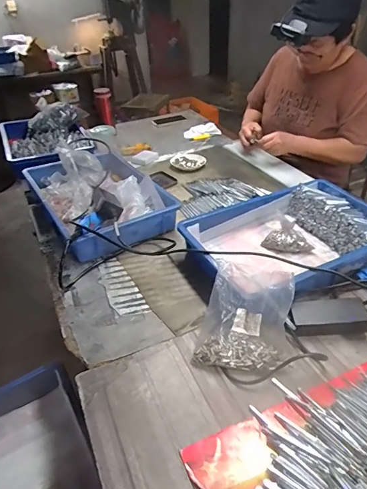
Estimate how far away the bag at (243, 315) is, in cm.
63.0
